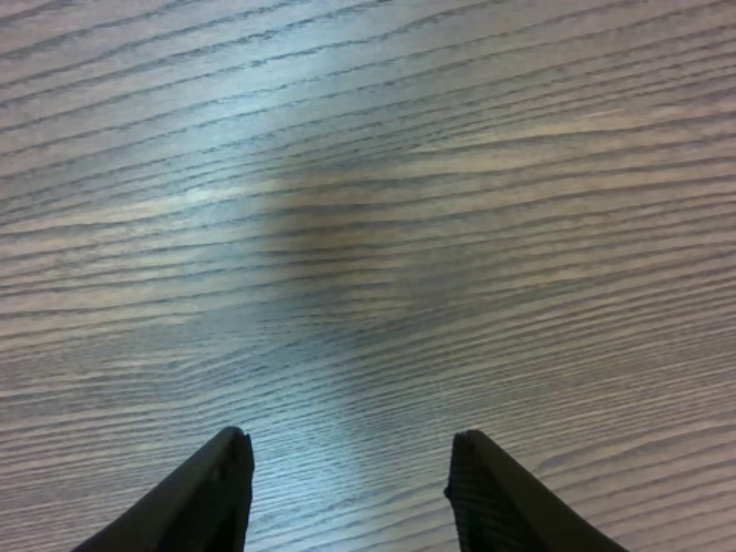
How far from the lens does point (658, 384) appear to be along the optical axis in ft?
0.839

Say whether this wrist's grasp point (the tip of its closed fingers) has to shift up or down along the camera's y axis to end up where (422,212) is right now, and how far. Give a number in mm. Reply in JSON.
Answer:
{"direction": "up", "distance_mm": 62}

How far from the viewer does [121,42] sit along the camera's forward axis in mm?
186

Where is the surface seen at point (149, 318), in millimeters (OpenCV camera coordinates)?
(-96, 19, 214)

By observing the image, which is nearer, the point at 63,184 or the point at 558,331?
the point at 63,184

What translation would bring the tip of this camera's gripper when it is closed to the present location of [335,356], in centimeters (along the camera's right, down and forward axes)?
(-1.2, 0.3, 13.5)

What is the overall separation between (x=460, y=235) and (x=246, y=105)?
0.106m

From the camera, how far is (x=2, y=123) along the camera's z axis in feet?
0.614

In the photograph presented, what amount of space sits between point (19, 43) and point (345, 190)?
0.136 m

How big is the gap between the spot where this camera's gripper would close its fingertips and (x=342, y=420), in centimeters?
14.8

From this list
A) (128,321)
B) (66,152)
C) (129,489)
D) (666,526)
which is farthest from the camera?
(666,526)

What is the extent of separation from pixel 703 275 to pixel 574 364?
7.4 centimetres

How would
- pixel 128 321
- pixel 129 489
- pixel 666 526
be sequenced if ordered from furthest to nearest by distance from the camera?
pixel 666 526
pixel 129 489
pixel 128 321

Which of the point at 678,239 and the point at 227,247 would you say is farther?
the point at 678,239

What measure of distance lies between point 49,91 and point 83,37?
0.025 meters

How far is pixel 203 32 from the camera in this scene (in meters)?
0.188

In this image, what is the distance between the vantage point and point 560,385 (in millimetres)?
249

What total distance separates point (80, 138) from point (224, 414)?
5.28 inches

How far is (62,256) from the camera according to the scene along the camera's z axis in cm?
20.3

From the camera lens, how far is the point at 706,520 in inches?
11.16

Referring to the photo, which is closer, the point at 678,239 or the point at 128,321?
the point at 128,321

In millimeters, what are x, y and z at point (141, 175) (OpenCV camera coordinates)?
(-92, -41, 199)

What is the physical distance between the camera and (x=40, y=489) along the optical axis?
0.229 m

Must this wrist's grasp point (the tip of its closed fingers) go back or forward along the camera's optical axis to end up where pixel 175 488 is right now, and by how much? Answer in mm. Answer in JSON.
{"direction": "back", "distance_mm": 28}

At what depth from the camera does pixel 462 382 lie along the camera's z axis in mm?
242

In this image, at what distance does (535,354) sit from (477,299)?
0.042m

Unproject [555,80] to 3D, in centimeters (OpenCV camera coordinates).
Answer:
(7.9, -8.2, 21.0)
